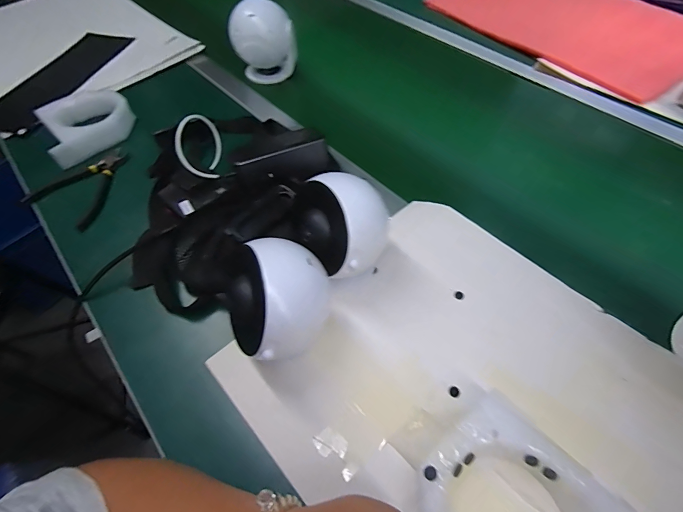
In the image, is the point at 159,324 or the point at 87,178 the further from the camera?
the point at 87,178

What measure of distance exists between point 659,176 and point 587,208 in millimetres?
173

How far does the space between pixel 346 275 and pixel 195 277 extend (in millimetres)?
193

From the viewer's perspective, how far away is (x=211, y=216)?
0.45m

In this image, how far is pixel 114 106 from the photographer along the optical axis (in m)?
0.59

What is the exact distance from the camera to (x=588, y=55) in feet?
2.69

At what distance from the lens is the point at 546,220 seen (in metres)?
1.12

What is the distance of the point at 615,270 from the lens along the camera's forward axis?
0.99 meters

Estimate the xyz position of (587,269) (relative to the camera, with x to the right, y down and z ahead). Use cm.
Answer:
(70.9, 4.0, 104.2)

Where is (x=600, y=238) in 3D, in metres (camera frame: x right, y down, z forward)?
(0.734, -0.050, 1.025)

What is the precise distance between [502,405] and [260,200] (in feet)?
1.15

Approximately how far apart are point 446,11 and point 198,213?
2.629 feet

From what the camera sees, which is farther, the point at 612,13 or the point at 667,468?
the point at 612,13

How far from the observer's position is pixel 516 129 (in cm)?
112.2

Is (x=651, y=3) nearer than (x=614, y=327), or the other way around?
(x=614, y=327)

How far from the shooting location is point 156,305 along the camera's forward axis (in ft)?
1.38

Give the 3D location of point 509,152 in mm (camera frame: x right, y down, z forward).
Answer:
(531, -327, 1145)

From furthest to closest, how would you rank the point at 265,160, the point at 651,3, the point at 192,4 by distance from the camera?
the point at 192,4 → the point at 651,3 → the point at 265,160

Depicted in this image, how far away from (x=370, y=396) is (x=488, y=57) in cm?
73.3

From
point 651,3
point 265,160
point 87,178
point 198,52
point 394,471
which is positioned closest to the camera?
point 394,471

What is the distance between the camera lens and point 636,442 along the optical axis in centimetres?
32.6

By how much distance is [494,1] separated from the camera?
2.921ft

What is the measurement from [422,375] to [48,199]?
1.830ft
